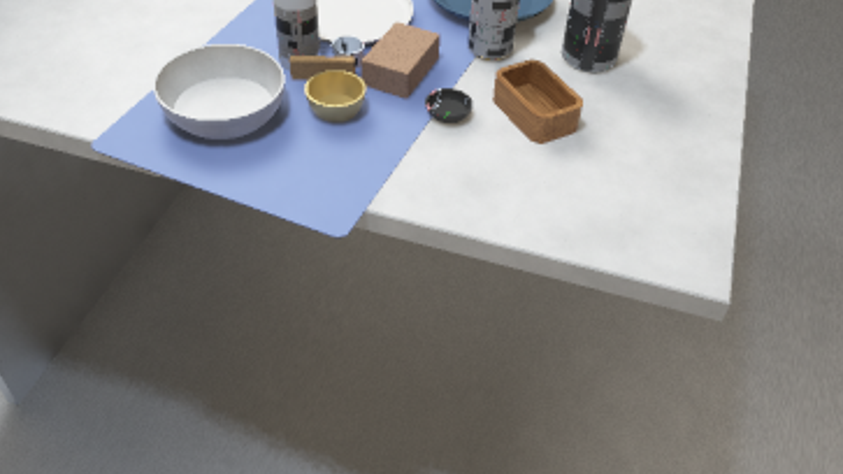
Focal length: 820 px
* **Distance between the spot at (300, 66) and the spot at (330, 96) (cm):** 5
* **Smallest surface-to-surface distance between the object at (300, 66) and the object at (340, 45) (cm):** 1
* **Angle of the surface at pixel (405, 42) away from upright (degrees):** 90
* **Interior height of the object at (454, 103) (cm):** 1
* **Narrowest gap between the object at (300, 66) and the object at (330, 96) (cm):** 2
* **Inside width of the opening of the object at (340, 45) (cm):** 3
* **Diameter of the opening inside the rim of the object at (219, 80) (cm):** 13
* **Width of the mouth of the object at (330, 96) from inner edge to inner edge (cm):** 6
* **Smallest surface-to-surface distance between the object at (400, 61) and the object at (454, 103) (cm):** 2
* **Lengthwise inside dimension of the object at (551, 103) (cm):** 8
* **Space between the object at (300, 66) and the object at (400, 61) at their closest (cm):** 1
